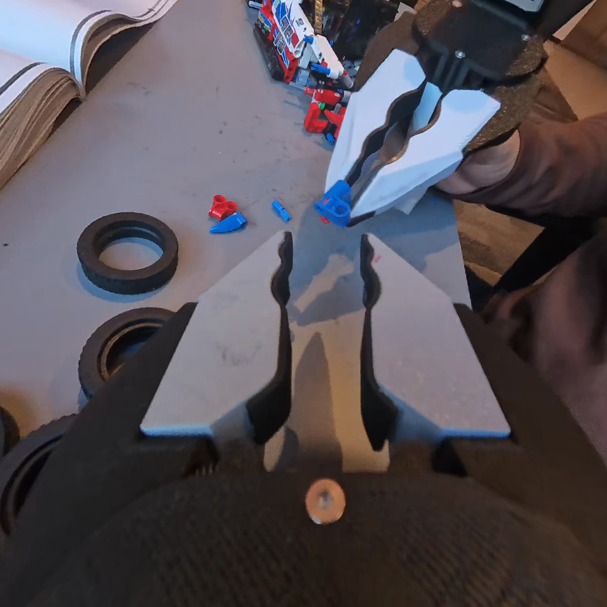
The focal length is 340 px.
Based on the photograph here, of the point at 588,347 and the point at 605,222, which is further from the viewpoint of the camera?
the point at 605,222

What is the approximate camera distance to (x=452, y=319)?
0.087 meters

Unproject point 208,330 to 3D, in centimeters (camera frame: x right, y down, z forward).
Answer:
(-2.3, 0.6, 8.8)

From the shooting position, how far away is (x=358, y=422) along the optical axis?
17.5cm

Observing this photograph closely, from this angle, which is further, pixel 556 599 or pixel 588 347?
pixel 588 347

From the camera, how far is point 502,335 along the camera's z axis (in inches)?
10.01

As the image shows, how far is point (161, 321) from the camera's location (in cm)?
14.7

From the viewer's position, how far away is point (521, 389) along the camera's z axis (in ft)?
0.228

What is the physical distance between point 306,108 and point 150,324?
0.836 feet

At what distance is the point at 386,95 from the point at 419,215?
0.135 m

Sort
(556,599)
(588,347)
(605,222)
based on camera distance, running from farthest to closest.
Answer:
(605,222), (588,347), (556,599)

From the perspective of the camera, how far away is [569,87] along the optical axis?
3.411 metres

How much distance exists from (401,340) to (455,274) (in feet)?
0.646

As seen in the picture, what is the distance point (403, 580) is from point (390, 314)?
5.5 cm

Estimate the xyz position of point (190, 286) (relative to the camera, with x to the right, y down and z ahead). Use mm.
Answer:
(-59, -10, 183)

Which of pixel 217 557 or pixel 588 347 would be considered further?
pixel 588 347

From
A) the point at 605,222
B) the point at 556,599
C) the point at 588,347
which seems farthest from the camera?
the point at 605,222

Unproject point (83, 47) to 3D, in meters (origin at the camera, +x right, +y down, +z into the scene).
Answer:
(-0.135, -0.159, 0.201)

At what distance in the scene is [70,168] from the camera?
0.195m

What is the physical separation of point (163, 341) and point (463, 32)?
213 millimetres

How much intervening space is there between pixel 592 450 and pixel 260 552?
0.059m

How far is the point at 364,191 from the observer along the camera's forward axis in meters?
0.146

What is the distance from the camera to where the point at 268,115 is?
0.278m
